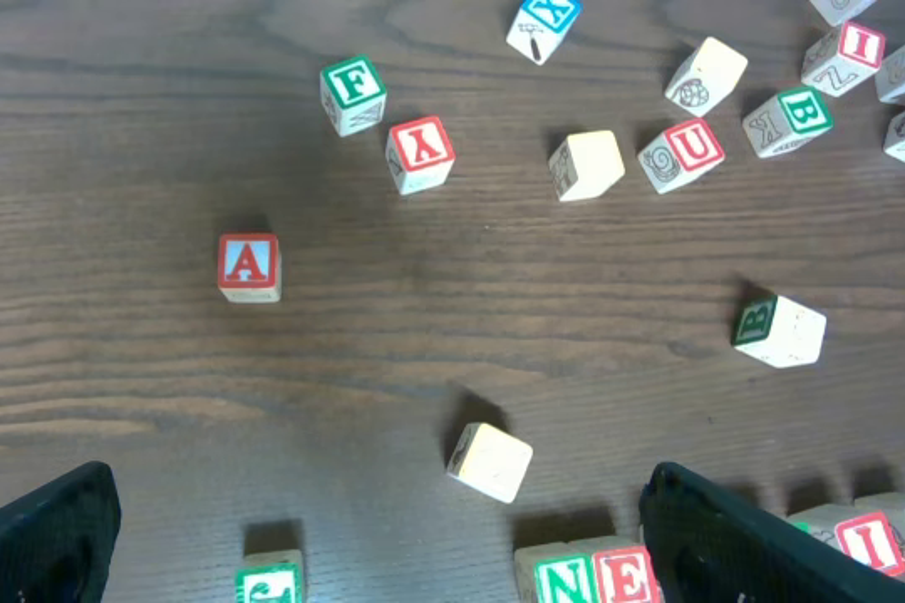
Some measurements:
Copying the photo's arrangement of the green-lettered cube at x=780, y=329 and the block at x=493, y=454 onto a shelf, which side would the green-lettered cube at x=780, y=329 occupy, left or right?
right
Moving your eyes upward from the bottom of the picture, which do you hit first: the green-lettered cube at x=780, y=329 or the block at x=493, y=454?
the block
If I crop a thin strip at a time from the left side, which of the block at x=493, y=454 or the green-lettered cube at x=780, y=329 stays in the picture longer?
the green-lettered cube
